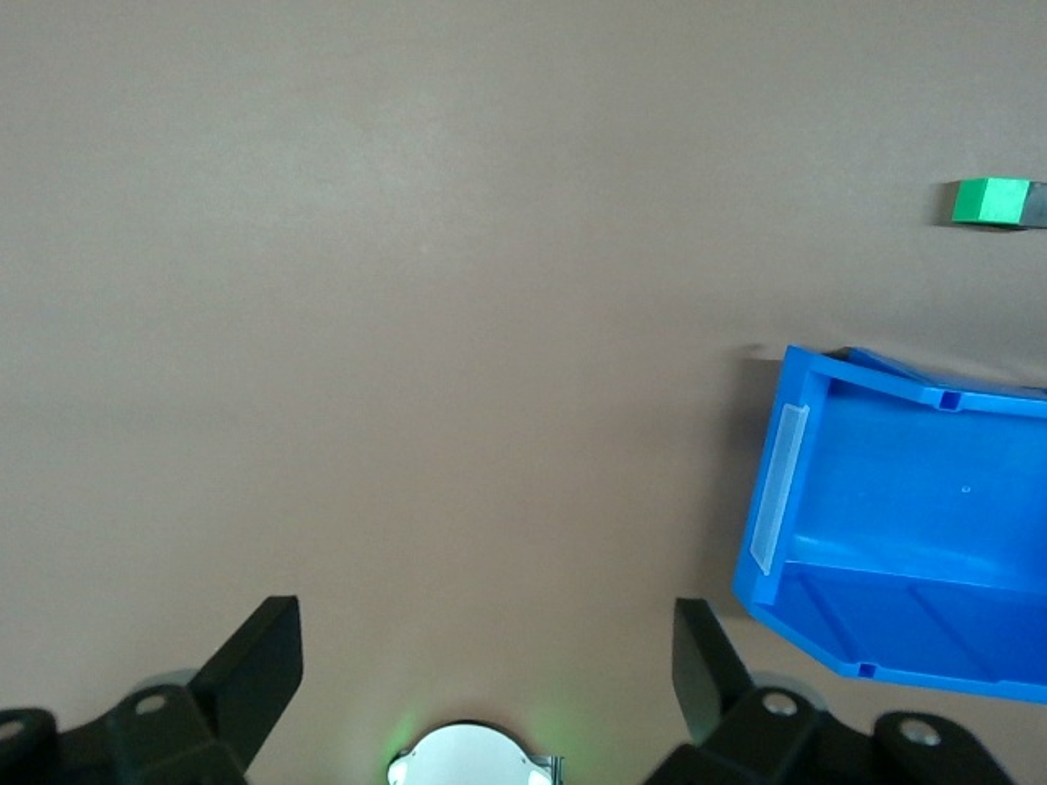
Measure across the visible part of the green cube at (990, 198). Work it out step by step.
Real span ~ 3.4 cm
Edges: (989, 223), (992, 179)
Apparent span = sqrt((992 - 989)**2 + (223 - 179)**2) = 44 px
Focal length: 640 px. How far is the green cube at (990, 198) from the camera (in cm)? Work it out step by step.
Depth = focal length * real span / apparent span = 640 * 3.4 / 44 = 49.5 cm
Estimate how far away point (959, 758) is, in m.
0.091
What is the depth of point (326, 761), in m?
0.747
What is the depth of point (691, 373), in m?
0.594
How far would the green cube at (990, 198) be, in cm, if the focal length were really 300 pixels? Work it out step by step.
Depth = focal length * real span / apparent span = 300 * 3.4 / 44 = 23.2 cm
